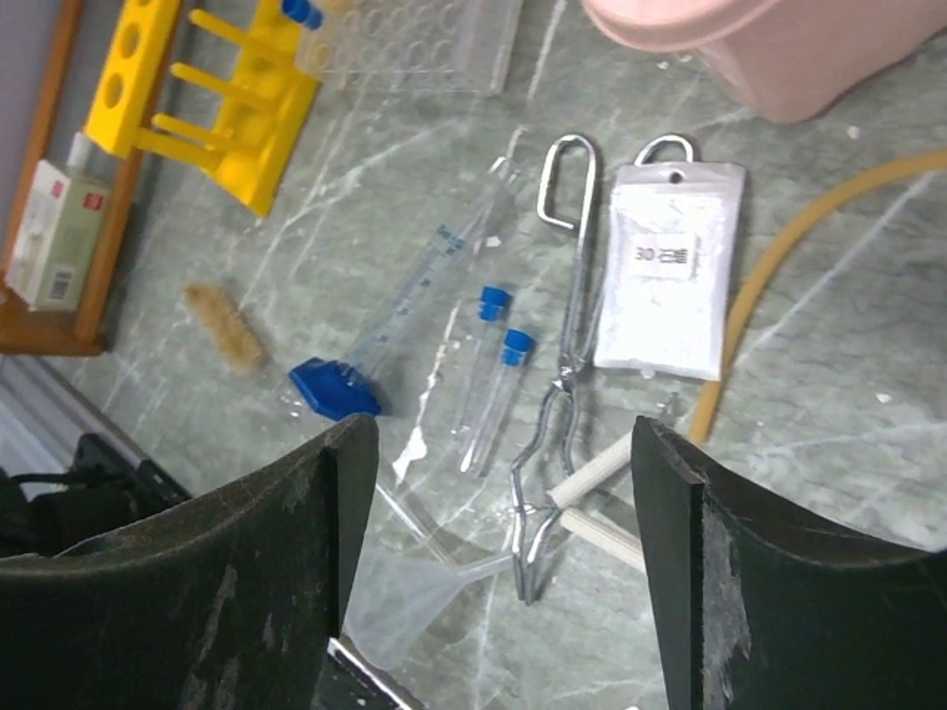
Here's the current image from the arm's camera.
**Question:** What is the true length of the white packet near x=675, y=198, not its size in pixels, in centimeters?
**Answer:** approx. 9.5 cm

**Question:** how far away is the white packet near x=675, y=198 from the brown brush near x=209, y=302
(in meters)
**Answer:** approx. 0.336 m

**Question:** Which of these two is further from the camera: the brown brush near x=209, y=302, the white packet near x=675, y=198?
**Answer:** the brown brush

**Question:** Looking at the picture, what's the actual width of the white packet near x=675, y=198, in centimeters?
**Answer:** approx. 5.6 cm

